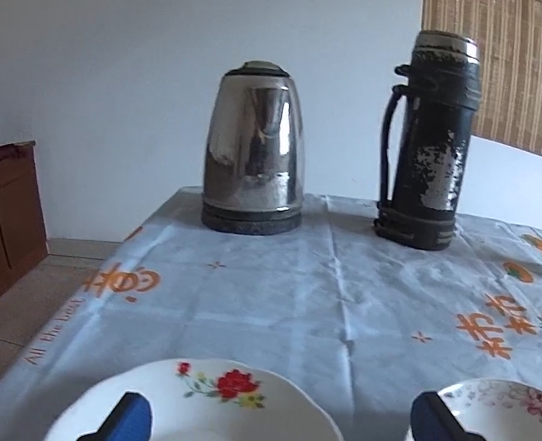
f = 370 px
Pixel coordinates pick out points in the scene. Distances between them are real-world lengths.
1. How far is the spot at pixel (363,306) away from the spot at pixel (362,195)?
5.0 ft
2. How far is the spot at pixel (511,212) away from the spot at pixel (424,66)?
5.6 ft
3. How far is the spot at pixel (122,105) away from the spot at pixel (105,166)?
1.2 ft
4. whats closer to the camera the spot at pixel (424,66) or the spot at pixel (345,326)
the spot at pixel (345,326)
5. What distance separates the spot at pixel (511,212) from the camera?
5.7 ft
